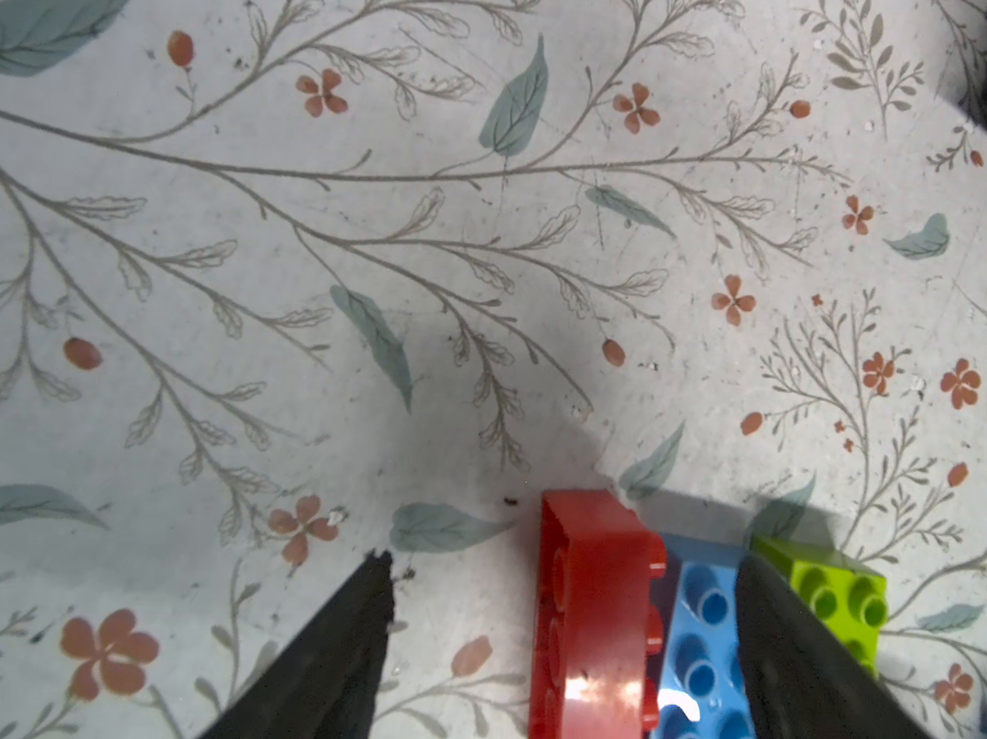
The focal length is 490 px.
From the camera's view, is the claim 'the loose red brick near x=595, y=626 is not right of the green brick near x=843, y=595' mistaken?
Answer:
No
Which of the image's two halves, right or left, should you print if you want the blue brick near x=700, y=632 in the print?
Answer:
Right
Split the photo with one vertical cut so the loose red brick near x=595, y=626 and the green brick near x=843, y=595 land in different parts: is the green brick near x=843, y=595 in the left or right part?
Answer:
Right
